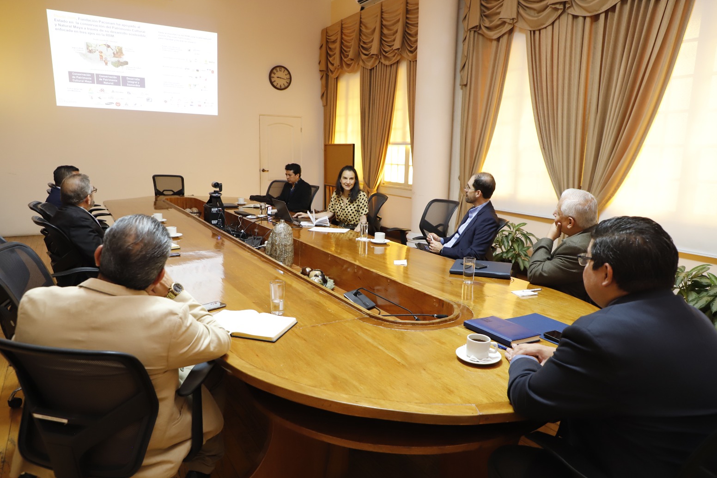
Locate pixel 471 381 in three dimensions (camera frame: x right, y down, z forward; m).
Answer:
(0.33, 0.42, 1.34)

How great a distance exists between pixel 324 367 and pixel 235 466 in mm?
947

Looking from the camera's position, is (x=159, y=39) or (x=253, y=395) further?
(x=159, y=39)

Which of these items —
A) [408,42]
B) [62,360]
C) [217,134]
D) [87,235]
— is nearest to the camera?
[62,360]

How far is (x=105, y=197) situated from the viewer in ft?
23.2

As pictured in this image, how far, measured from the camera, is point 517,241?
480 centimetres

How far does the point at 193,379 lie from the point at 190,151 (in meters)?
6.84

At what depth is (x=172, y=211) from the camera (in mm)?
4755

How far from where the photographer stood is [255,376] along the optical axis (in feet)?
4.37

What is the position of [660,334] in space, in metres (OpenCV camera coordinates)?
(0.69, 0.22, 1.06)

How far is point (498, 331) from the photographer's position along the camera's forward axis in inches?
64.7

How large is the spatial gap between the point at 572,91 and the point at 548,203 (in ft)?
3.65

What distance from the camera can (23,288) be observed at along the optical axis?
1.82 meters

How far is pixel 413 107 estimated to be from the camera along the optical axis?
6328 mm

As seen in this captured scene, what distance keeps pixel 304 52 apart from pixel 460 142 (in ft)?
13.4

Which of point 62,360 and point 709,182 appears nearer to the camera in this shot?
point 62,360

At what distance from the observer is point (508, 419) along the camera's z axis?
1199mm

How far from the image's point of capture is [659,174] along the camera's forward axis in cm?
378

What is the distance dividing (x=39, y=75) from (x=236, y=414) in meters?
6.37

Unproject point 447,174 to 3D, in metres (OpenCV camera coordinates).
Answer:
(1.13, -0.82, 5.81)

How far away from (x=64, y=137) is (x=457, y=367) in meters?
7.20

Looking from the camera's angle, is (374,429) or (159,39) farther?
(159,39)

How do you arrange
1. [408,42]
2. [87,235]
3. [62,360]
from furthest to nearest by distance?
1. [408,42]
2. [87,235]
3. [62,360]
